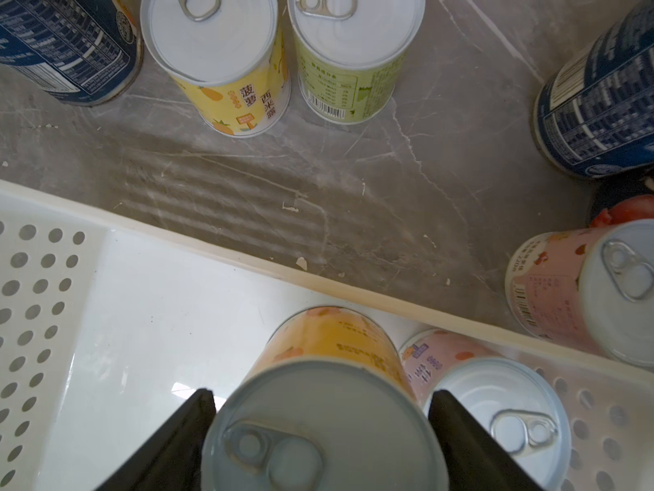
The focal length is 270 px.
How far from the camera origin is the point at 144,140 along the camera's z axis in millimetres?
207

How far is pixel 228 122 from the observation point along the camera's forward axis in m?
0.187

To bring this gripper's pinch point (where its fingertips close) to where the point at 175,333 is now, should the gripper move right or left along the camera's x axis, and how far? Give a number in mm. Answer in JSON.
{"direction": "left", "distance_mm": 108}

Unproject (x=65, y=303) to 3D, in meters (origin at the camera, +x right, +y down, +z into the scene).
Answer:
(-0.180, 0.037, 0.183)

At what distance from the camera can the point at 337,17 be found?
0.499 feet

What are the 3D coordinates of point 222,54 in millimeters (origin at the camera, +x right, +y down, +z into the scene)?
(-57, -97, 149)

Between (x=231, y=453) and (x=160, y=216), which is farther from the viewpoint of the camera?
(x=160, y=216)

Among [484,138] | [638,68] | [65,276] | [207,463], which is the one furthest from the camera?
[484,138]

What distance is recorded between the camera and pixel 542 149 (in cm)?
21.2

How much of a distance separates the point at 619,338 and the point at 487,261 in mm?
78

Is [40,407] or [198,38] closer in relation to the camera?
[198,38]

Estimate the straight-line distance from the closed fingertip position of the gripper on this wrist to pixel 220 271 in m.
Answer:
0.133

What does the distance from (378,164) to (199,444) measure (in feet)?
0.619

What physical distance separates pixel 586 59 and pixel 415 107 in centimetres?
10.0

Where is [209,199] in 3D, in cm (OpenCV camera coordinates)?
(-8.9, -3.2, 20.6)

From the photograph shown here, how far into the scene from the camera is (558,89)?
19.1cm

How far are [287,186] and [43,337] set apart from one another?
0.617 feet

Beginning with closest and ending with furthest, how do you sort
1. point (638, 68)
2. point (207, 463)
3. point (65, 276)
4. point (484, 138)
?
point (207, 463) < point (638, 68) < point (65, 276) < point (484, 138)

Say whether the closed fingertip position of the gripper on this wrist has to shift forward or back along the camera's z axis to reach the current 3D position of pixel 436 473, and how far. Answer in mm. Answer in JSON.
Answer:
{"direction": "back", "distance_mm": 20}

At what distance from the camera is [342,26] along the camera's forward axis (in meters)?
0.152

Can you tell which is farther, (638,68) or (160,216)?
(160,216)

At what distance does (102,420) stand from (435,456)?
0.234m

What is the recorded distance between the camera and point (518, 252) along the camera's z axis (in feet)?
0.680

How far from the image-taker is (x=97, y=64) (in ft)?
0.597

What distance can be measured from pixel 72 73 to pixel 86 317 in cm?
15.7

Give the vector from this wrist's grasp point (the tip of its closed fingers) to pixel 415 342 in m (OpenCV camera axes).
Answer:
(0.062, 0.009, 0.091)

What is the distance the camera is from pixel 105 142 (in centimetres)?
20.6
